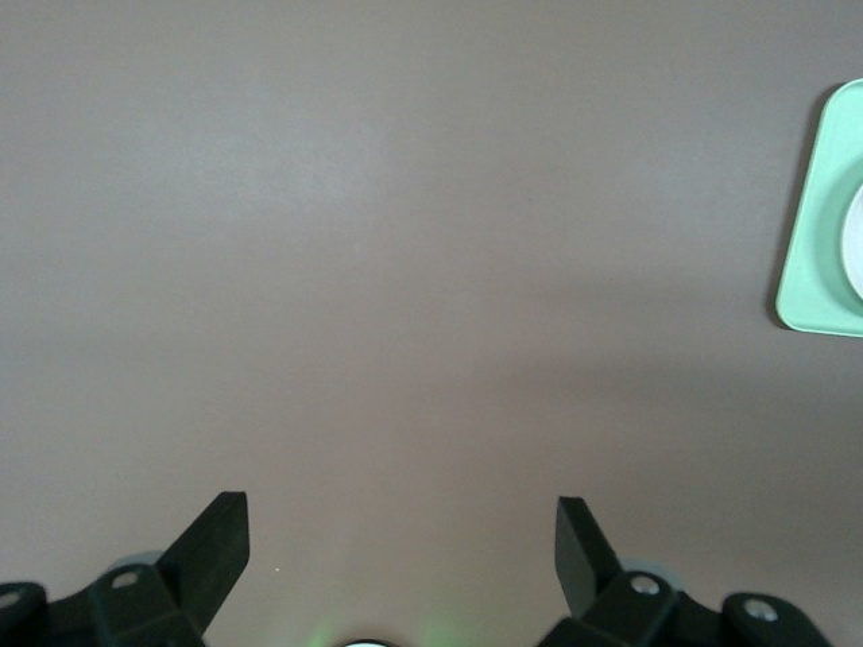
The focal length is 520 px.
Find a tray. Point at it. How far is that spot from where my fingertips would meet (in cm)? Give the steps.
Where the fingertips would meet: pixel (402, 526), depth ~ 16.4 cm
Tray: pixel (808, 263), depth ~ 57.8 cm
Ahead = object depth - fingertip depth = 57.8 - 16.4 = 41.4 cm
Right of the fingertips ~ 42.6 cm
Down from the fingertips ~ -13.6 cm
Distance = sqrt(ahead**2 + right**2 + down**2) = sqrt(41.4**2 + 42.6**2 + (-13.6)**2) = 60.9 cm
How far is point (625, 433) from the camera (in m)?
0.626
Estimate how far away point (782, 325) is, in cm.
59.7
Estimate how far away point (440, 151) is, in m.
0.575
